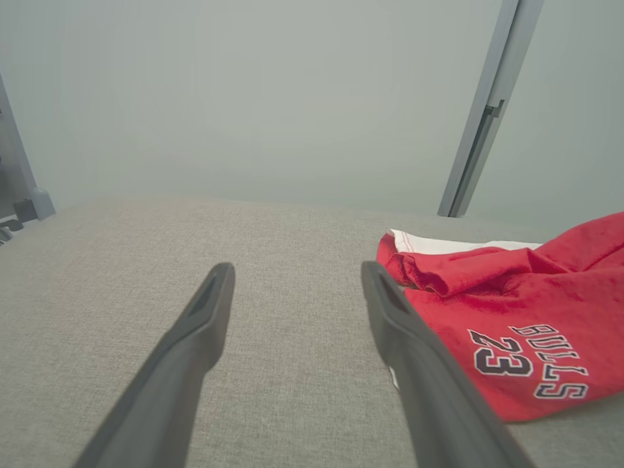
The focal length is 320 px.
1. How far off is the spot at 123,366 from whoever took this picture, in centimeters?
20.0
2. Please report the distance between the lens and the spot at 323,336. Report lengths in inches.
9.2
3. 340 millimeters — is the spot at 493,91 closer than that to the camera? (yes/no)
No
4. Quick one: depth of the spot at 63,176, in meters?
0.694
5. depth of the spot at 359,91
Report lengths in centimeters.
63.8
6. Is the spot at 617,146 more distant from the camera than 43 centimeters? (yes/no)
Yes
